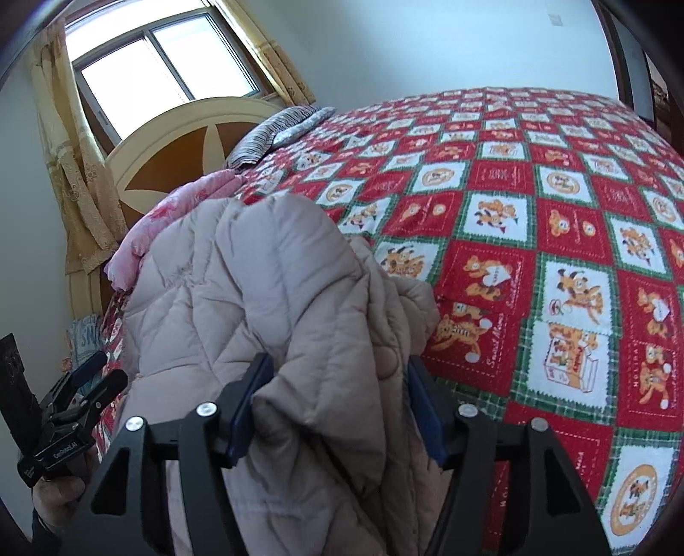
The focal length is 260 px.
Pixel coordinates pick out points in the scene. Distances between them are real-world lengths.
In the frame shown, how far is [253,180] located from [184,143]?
66.3cm

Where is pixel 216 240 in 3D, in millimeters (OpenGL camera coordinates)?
(-86, 38, -175)

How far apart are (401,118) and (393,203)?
0.541 metres

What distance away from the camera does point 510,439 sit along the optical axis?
0.192 ft

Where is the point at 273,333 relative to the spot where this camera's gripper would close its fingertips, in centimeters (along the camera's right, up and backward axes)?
(-3.3, 1.5, -0.5)

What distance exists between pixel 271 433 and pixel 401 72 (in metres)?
2.307

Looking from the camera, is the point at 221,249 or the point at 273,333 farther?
the point at 221,249

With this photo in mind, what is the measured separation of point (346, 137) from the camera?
74.4cm

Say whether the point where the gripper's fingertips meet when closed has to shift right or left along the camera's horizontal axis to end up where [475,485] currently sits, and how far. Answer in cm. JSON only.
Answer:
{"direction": "right", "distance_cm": 3.2}

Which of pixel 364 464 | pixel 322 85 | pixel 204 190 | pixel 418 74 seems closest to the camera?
pixel 364 464

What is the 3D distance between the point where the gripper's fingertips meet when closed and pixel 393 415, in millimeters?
42

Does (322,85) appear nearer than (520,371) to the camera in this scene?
No

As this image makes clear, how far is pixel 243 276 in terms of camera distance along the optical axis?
0.149 m

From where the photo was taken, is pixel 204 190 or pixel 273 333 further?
pixel 204 190

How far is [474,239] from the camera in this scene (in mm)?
248

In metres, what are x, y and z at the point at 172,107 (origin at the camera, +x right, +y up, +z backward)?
(-0.863, 0.985, -0.940)

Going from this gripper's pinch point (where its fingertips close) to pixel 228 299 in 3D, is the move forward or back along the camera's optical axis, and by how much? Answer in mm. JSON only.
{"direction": "forward", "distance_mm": 29}

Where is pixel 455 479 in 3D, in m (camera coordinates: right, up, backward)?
(0.030, -0.047, -0.048)

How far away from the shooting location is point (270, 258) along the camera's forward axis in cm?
13.9

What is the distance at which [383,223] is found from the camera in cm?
34.0

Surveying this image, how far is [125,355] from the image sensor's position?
18.9 centimetres

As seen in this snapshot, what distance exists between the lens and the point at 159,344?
155 millimetres

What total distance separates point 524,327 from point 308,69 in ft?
8.522

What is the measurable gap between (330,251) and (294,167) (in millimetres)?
631

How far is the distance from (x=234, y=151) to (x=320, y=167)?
826 millimetres

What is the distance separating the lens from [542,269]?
18.7 centimetres

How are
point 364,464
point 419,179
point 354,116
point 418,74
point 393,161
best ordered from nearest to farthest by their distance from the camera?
point 364,464
point 419,179
point 393,161
point 354,116
point 418,74
